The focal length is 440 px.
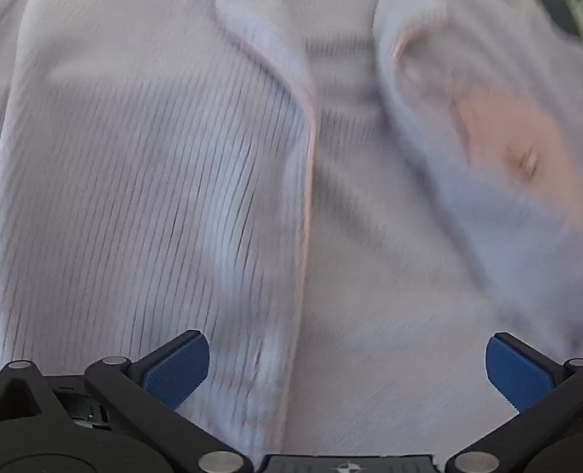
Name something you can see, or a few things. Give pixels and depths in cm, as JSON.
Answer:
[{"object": "lilac ribbed pyjama jacket", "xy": [140, 168], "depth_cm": 17.3}, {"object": "pink chest pocket", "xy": [515, 138], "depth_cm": 25.7}]

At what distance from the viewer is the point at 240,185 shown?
180 millimetres

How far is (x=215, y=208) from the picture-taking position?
17.5 centimetres

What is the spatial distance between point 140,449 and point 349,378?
0.128 meters

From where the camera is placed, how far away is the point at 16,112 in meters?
0.149

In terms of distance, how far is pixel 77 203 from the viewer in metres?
0.159

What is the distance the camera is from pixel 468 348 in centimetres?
19.3

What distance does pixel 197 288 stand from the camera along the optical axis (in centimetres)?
16.5

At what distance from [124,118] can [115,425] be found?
0.136m

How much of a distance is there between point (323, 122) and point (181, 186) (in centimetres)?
8.1

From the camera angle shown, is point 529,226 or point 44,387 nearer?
point 44,387

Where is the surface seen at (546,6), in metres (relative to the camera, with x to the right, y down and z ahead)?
(0.292, -0.275, 0.399)

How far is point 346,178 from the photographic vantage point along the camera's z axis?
0.689ft

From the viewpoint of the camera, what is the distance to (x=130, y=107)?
0.583ft

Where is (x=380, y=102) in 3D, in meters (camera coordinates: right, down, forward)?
(0.048, -0.074, 0.230)

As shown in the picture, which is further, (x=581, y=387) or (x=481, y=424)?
(x=481, y=424)

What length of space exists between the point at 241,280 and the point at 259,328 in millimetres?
19

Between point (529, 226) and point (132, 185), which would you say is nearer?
point (132, 185)
